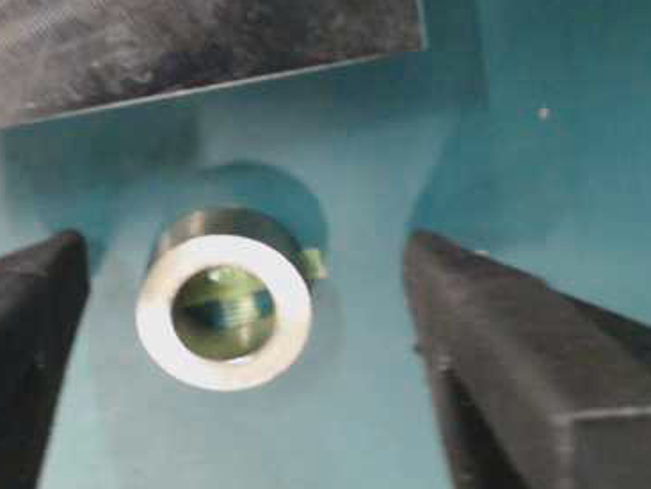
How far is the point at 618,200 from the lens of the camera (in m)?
0.172

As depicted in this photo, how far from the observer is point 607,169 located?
17.0 cm

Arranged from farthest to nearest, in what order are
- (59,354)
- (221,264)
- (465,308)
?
(221,264)
(59,354)
(465,308)

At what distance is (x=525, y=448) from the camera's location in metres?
0.107

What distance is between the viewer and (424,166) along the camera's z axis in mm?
169

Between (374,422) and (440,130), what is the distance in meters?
0.049

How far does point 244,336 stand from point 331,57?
0.055 m

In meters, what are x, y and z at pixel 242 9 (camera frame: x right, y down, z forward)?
(-0.010, -0.027, 0.134)

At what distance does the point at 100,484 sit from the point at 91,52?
0.267ft

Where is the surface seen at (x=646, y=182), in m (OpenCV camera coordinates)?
(0.047, -0.009, 0.171)

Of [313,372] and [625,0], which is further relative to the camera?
[313,372]

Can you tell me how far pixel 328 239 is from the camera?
0.172 meters

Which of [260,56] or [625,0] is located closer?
[260,56]

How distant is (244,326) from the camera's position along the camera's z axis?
0.177 m

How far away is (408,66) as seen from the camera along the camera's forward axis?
0.163 meters

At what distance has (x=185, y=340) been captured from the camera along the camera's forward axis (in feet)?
0.561

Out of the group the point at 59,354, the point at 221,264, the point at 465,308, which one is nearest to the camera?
the point at 465,308

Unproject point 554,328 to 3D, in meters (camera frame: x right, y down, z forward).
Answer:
(0.022, 0.008, 0.112)

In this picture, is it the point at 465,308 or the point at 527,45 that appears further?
the point at 527,45

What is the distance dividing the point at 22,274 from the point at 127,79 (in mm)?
27

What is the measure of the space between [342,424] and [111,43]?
0.078m

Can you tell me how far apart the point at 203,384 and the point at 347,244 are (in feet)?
0.098

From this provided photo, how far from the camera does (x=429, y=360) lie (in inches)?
5.69
